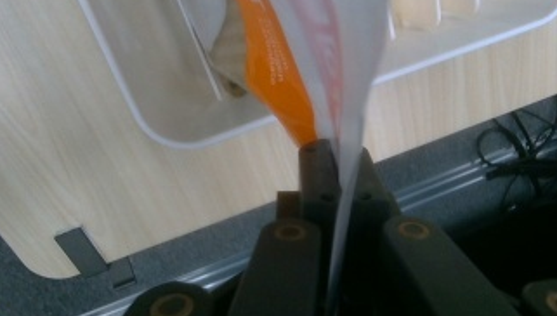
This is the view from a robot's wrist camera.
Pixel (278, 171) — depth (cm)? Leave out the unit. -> 30.3
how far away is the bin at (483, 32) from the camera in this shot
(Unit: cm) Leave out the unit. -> 19.4
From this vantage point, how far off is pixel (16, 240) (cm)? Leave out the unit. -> 29.0
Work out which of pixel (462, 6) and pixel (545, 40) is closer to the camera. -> pixel (462, 6)
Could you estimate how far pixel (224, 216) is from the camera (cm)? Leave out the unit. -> 31.2
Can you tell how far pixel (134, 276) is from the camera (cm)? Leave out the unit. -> 103.7
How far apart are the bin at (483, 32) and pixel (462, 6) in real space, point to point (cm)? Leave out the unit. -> 3.2
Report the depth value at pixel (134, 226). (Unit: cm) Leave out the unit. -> 30.3
